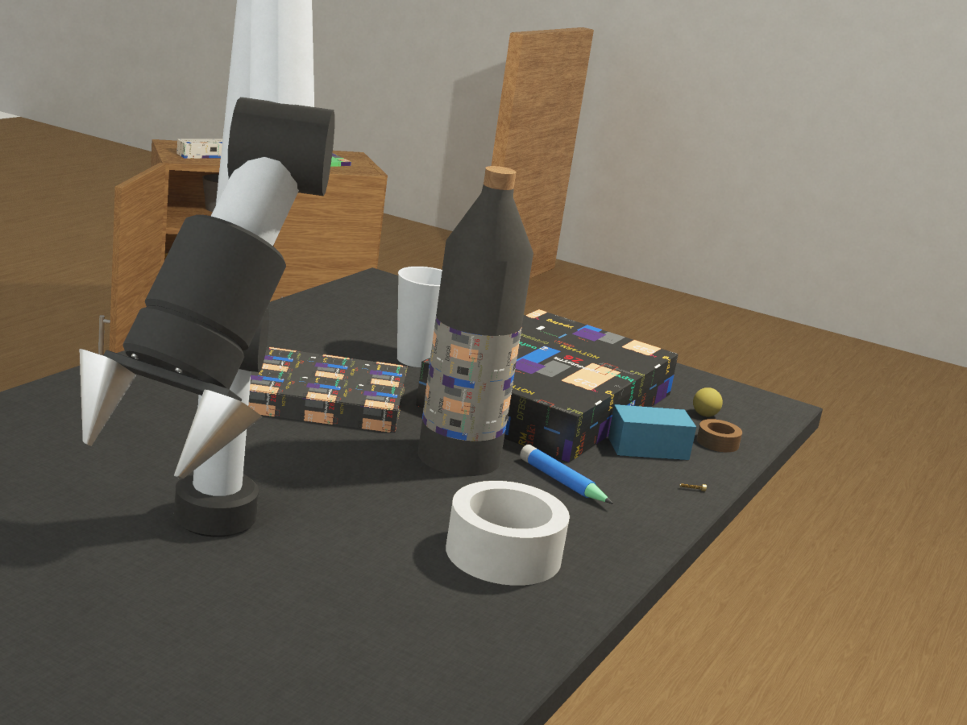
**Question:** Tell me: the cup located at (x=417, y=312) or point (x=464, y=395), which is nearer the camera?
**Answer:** It looks like point (x=464, y=395) is nearer.

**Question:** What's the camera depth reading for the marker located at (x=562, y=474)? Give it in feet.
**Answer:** 4.3 feet from the camera.

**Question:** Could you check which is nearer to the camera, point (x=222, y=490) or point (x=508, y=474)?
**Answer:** It's point (x=222, y=490).

